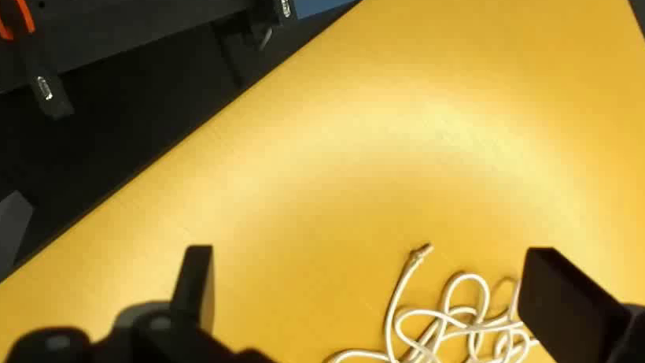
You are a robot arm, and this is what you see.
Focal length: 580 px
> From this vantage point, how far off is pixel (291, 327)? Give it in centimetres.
About 62.2 cm.
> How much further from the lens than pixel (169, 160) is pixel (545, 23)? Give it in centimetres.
Something like 13.1 cm.
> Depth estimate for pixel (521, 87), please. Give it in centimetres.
It's about 68.3 cm away.
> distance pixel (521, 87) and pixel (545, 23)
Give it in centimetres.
Around 7.6 cm.
